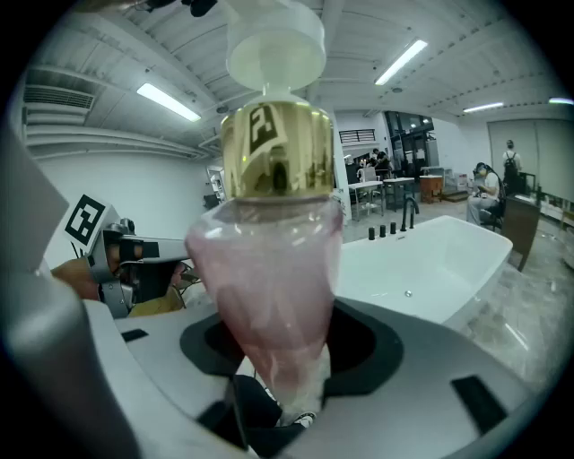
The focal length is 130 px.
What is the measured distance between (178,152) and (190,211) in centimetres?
154.0

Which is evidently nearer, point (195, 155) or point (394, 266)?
point (394, 266)

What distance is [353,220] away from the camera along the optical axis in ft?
9.769

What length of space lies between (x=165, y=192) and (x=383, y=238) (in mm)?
3874

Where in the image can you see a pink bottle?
(269,269)

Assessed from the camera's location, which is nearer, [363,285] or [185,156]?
[363,285]

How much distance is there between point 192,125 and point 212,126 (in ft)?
1.533

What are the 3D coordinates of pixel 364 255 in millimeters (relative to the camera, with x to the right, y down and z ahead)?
(550, 192, 919)

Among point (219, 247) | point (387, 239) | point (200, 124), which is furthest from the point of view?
point (200, 124)

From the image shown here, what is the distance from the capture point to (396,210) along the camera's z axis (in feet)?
9.656

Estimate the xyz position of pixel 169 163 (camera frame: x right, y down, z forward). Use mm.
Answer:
(-2865, -1586, 2429)

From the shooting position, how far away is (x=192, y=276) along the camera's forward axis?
1229mm

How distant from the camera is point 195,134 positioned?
94.59 inches

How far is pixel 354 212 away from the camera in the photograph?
322.7 cm

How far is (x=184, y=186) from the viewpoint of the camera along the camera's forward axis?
2863mm

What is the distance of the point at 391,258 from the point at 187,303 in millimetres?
2389

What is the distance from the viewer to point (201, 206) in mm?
3398

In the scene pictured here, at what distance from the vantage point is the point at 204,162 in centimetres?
373.6
